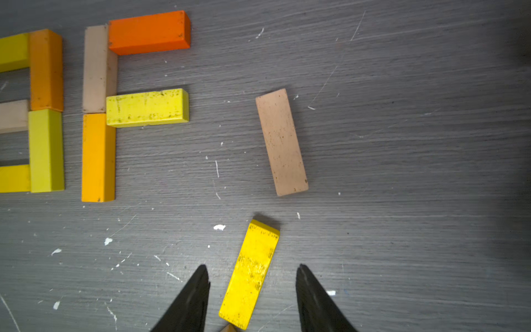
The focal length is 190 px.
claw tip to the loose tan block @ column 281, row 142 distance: 10.7cm.
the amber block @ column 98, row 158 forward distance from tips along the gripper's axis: 12.5cm.
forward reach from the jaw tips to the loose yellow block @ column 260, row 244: 6.3cm.
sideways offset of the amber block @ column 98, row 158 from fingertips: 17.9cm left.
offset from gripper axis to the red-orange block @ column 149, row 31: 11.7cm left, then 12.0cm up.
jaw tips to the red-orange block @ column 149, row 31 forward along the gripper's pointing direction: 17.4cm.
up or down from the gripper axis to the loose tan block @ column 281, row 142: Up.
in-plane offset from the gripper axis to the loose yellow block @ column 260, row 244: 0.2cm right, then 5.0cm down.
